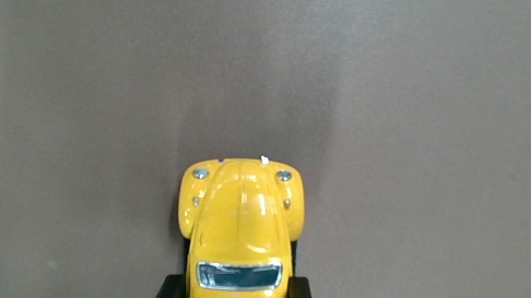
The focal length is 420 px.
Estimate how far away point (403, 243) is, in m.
0.190
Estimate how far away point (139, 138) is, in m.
0.177
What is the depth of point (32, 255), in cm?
17.7
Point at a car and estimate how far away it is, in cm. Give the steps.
Position in the image: (240, 210)
Edge pixels: (186, 282), (287, 282)
Apparent size = 287 − 186 = 101 px
Real size ≈ 3.4 cm
Depth = focal length × real size / apparent size = 420 × 3.4 / 101 = 14.1 cm
